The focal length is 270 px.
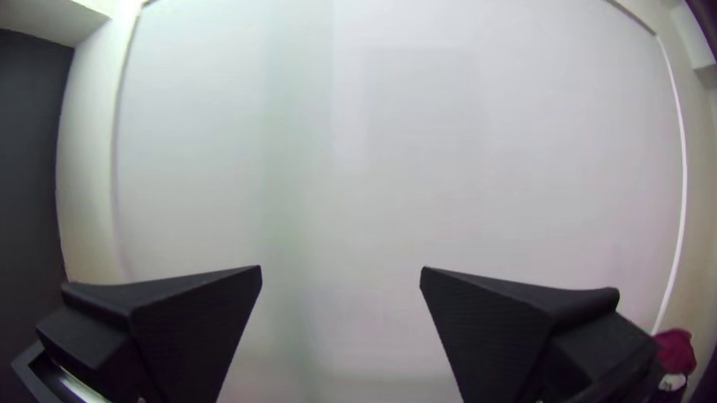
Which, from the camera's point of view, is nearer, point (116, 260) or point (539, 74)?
point (539, 74)

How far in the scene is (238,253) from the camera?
521 mm

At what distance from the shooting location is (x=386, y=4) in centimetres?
45.3

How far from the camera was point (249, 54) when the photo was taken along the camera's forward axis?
482 millimetres

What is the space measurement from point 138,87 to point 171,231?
417 millimetres

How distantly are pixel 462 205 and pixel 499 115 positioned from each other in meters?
0.200

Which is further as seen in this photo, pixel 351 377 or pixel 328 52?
pixel 351 377

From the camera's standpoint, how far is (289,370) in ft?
1.820

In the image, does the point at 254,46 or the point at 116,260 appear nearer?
the point at 254,46

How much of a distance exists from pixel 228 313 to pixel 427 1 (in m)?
0.630

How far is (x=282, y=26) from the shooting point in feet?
1.550

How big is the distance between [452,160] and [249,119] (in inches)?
16.08

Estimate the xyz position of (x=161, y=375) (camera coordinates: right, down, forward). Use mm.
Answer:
(-46, 42, 40)

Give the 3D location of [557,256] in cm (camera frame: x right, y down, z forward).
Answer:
(46.0, 12.1, 48.1)

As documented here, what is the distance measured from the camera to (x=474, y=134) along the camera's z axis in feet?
1.548

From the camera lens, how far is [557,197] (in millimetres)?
467

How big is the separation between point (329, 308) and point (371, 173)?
0.291 metres

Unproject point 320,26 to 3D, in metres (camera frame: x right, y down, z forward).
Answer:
(-0.074, -0.366, 0.469)

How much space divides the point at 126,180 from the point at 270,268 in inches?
18.78

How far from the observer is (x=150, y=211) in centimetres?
51.9

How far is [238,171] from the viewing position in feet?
1.658
